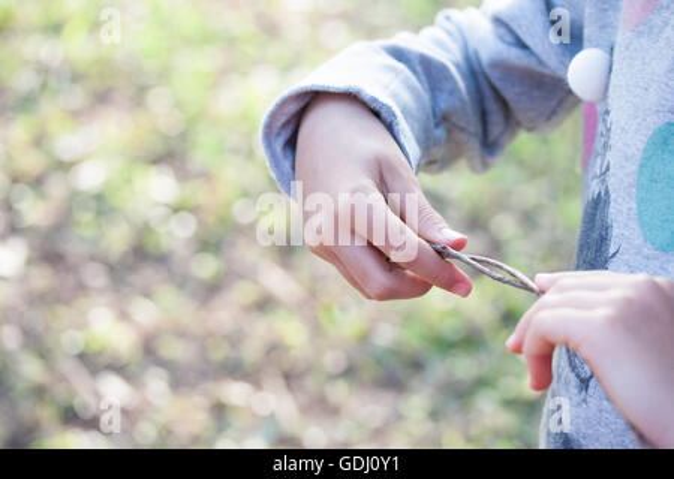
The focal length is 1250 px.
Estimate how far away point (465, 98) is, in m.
0.71
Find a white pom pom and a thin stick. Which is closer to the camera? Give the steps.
White pom pom: pixel (589, 74), depth ≈ 64.4 cm
Thin stick: pixel (487, 271), depth ≈ 57.7 cm
Compare the depths: 57.7 < 64.4
Answer: thin stick
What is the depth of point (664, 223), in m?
0.59
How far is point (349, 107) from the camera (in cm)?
65.1
